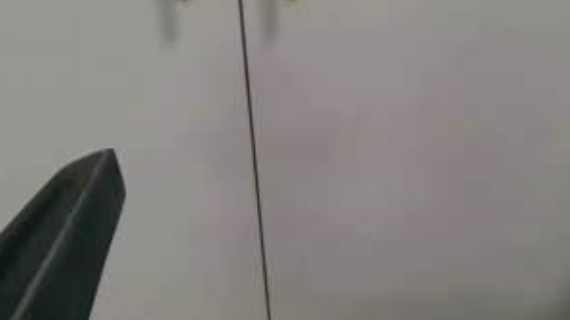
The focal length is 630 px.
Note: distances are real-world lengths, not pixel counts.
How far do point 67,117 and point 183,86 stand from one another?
0.11 meters

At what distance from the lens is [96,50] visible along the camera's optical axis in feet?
1.66

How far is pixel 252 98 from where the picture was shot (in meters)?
0.53

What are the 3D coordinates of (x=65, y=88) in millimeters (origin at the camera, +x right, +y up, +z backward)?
(-182, 59, -526)

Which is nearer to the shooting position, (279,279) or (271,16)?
(271,16)

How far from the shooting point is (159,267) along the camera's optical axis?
64.9 cm

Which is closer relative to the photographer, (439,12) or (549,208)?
(439,12)

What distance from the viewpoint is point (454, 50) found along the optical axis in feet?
1.66

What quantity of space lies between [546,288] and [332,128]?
323 mm

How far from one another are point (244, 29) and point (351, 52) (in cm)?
8.7

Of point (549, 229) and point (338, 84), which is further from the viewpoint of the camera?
point (549, 229)

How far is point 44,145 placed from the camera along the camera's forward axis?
55.9 centimetres

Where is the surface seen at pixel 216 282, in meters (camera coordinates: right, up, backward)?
(-0.074, -0.132, -0.663)

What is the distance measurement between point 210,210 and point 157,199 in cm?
5.1

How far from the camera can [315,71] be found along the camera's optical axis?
1.697 ft

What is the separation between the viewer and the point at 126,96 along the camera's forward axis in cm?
53.1

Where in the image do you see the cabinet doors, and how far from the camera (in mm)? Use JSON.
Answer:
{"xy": [464, 92], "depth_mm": 527}

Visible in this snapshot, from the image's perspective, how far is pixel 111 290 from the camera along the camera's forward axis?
26.35 inches
